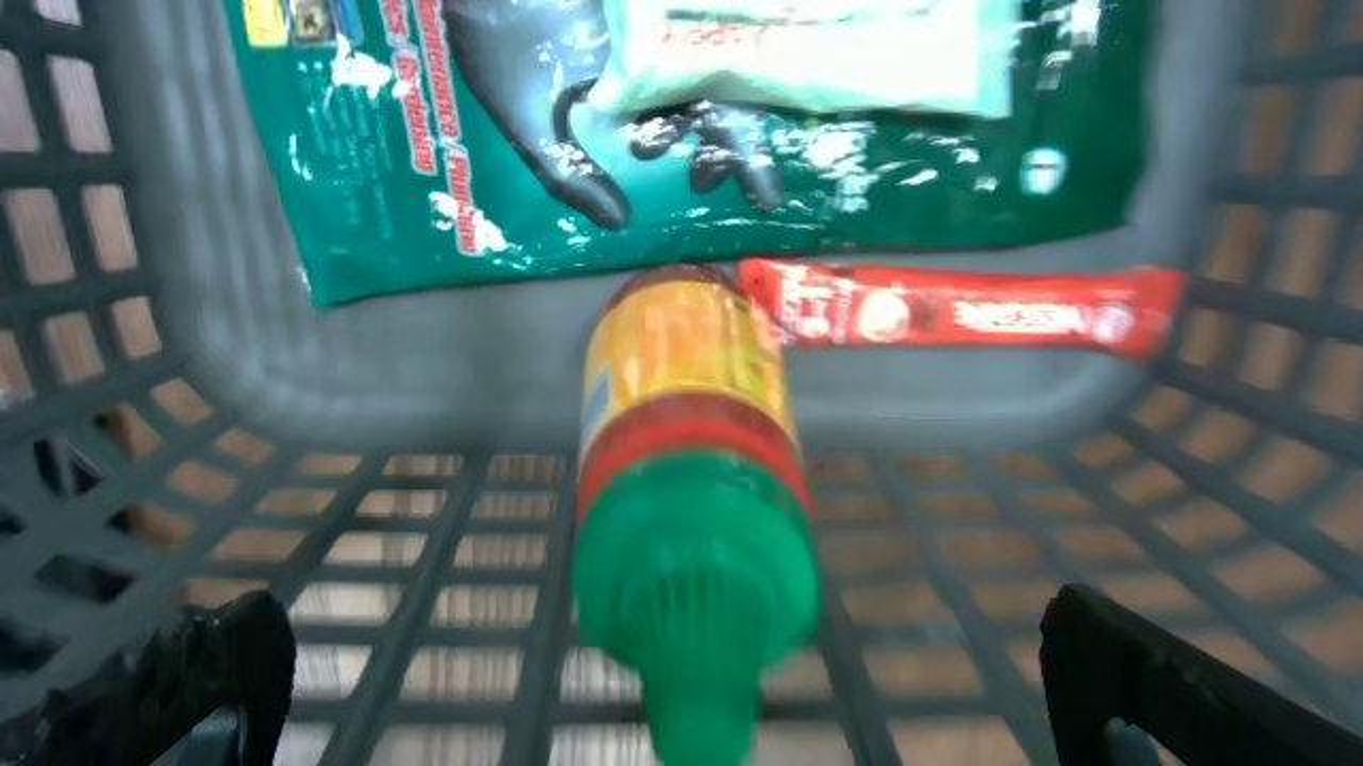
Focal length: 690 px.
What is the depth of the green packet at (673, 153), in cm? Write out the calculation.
True span: about 28.2 cm
Edge pixels: (265, 153), (1144, 153)
Span in the image = 1144 - 265 = 879 px
Depth = focal length * true span / span in the image = 690 * 28.2 / 879 = 22.1 cm
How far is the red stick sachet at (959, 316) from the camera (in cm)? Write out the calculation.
True span: about 2.5 cm
Edge pixels: (959, 346), (960, 273)
Span in the image = sqrt((960 - 959)^2 + (346 - 273)^2) = 73 px
Depth = focal length * true span / span in the image = 690 * 2.5 / 73 = 23.6 cm
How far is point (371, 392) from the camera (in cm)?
25.2
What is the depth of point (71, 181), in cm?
19.7
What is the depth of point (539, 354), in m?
0.249
